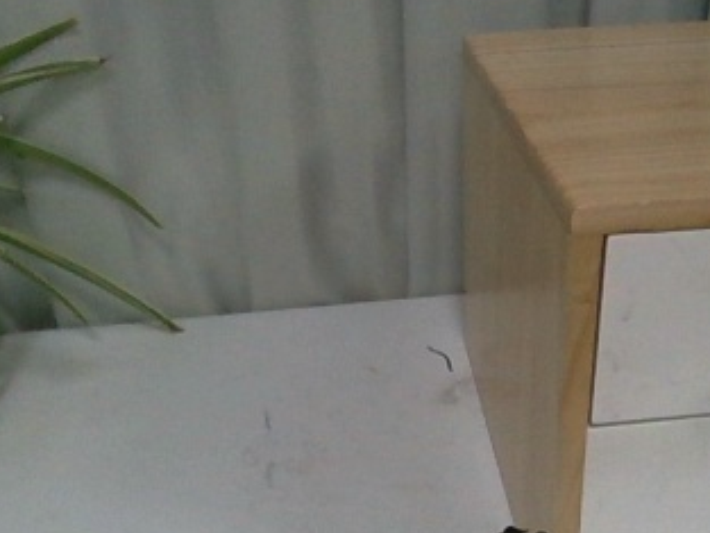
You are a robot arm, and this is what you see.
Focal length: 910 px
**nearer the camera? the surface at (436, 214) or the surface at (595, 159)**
surface at (595, 159)

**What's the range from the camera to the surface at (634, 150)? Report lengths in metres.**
0.337

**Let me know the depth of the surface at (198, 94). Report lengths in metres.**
0.597

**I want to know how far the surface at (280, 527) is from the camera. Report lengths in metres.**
0.465

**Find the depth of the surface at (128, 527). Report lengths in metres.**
0.473

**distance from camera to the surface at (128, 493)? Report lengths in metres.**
0.498

